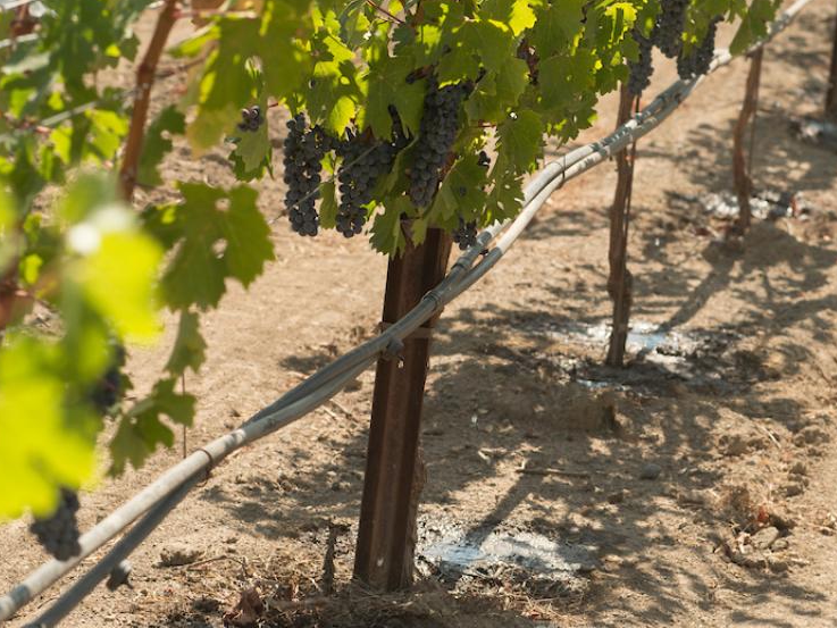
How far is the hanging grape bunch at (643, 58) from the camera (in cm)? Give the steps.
Edge pixels: (644, 33), (637, 95)
Real size ≈ 24.8 cm
Apparent size = √((644 − 637)² + (95 − 33)²) = 62 px
Focal length ≈ 1590 px
Distance from the camera = focal length × real size ÷ apparent size = 1590 × 24.8 ÷ 62 = 636.0 cm
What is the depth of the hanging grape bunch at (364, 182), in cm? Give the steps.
Edge pixels: (398, 133), (347, 237)
Real size ≈ 30.8 cm
Apparent size = √((398 − 347)² + (237 − 133)²) = 116 px
Distance from the camera = focal length × real size ÷ apparent size = 1590 × 30.8 ÷ 116 = 422.2 cm
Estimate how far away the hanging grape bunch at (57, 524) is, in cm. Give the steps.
Edge pixels: (64, 488), (64, 560)
Real size ≈ 12.2 cm
Apparent size = 560 − 488 = 72 px
Distance from the camera = focal length × real size ÷ apparent size = 1590 × 12.2 ÷ 72 = 269.4 cm
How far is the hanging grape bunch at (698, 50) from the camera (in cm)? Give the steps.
Edge pixels: (717, 18), (683, 79)
Real size ≈ 29.6 cm
Apparent size = √((717 − 683)² + (79 − 18)²) = 70 px
Distance from the camera = focal length × real size ÷ apparent size = 1590 × 29.6 ÷ 70 = 672.3 cm
